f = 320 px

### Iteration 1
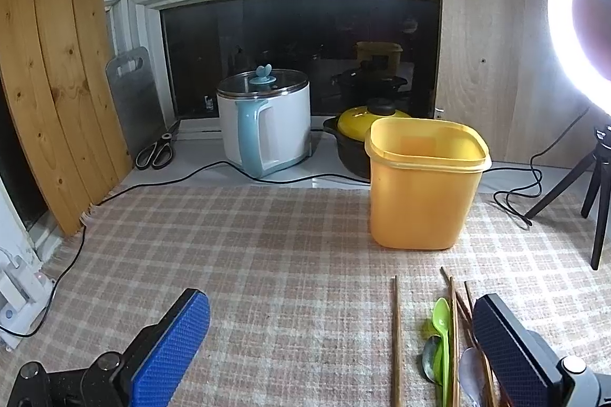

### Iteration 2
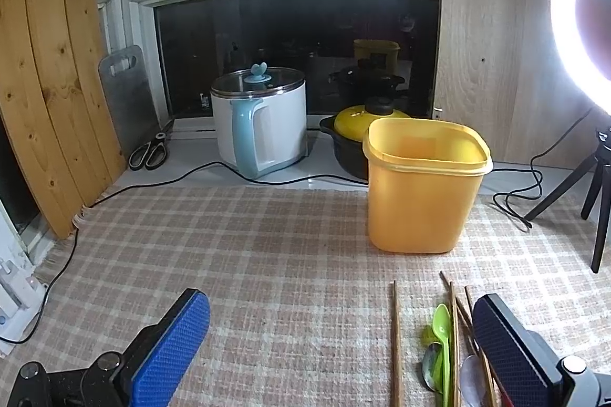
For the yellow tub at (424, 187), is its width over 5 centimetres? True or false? True
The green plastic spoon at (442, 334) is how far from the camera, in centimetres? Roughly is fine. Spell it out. Thirty centimetres
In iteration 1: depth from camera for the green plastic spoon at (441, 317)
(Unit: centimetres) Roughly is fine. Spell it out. Thirty-one centimetres
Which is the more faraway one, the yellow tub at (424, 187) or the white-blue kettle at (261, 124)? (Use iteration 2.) The white-blue kettle
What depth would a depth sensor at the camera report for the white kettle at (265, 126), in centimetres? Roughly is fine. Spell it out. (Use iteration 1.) Fifty-one centimetres
